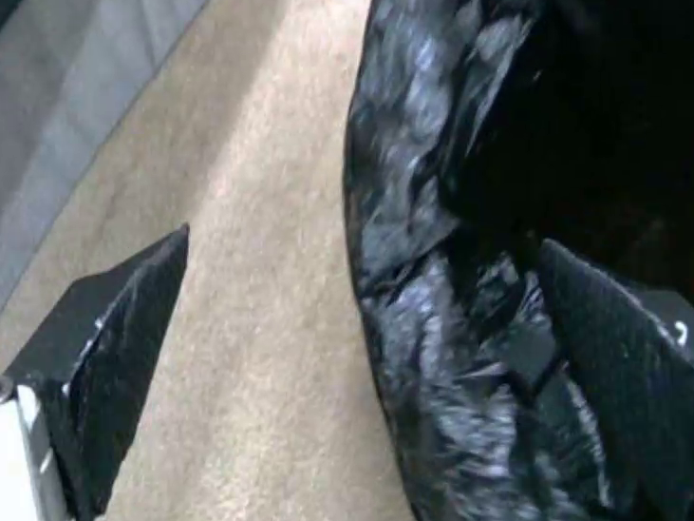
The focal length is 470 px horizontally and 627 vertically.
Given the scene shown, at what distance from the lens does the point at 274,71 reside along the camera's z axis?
1.609 ft

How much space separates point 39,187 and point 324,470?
0.318 meters

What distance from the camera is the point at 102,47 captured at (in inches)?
16.47

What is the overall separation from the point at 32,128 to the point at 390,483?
37.1 centimetres

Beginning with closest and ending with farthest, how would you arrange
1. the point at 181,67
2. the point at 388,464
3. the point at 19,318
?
the point at 388,464, the point at 19,318, the point at 181,67

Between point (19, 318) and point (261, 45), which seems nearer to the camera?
point (19, 318)

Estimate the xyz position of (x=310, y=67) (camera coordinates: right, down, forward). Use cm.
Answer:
(-3.9, -15.3, 49.0)

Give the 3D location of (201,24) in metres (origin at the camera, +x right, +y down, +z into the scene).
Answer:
(-0.166, -0.203, 0.519)

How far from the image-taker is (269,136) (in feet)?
1.520

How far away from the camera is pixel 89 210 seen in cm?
44.4

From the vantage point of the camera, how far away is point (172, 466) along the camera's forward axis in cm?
36.4

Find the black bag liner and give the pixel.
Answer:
[440, 200]

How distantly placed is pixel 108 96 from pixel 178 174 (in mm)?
89

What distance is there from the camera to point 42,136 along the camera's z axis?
0.394 m

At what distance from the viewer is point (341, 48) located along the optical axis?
1.631 feet

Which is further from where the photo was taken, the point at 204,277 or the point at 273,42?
the point at 273,42

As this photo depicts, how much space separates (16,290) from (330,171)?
0.310m

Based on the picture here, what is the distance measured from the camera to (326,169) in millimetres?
447
